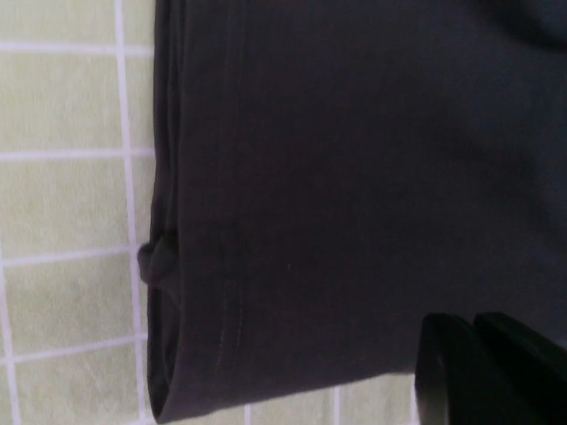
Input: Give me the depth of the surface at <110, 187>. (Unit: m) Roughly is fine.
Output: ~0.20 m
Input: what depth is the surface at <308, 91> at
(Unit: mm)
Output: ~222 mm
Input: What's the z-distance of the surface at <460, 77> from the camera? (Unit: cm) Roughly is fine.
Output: ~25 cm
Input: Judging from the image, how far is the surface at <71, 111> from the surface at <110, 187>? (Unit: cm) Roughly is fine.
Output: ~3 cm
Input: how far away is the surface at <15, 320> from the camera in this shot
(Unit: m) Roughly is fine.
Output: ~0.19 m
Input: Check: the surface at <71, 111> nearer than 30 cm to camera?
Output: yes
